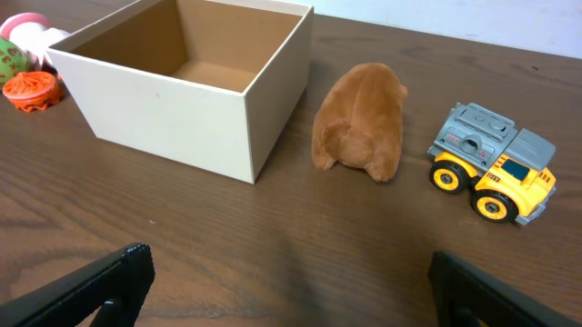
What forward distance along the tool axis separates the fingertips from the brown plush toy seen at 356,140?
6.7in

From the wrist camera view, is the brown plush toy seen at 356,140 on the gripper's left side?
nope

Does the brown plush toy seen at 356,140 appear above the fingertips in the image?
yep

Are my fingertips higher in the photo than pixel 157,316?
yep

